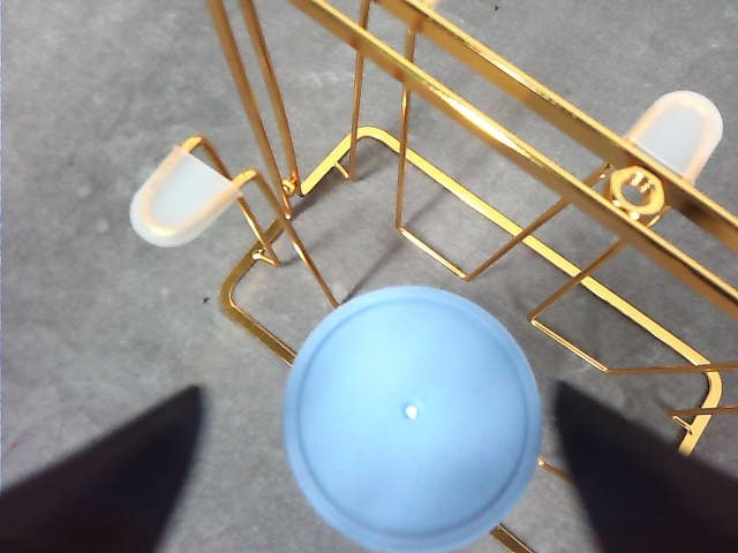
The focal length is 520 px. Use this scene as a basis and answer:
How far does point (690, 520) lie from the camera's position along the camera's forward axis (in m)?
0.075

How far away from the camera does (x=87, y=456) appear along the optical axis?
0.289 ft

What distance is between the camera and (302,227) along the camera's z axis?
0.276 metres

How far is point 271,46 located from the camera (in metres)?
0.303

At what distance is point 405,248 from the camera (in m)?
0.273

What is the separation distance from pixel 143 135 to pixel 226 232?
7.5cm

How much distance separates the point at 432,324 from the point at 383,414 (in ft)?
0.075

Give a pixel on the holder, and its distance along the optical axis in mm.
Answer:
[506, 150], 99 mm

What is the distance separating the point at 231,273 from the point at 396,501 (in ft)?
0.604

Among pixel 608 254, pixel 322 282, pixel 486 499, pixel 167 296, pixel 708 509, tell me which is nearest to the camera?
pixel 708 509

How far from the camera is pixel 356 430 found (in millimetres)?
112

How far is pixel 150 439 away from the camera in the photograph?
96 millimetres

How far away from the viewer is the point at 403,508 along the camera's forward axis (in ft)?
0.352

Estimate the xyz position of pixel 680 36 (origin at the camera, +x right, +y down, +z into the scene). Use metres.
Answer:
(0.178, -0.140, 0.306)

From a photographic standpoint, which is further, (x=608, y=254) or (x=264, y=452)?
(x=264, y=452)

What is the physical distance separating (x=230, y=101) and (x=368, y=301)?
21.9 cm

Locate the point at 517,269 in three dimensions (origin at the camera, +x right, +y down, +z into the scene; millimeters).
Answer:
(72, -3, 271)

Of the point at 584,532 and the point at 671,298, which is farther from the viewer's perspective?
the point at 671,298
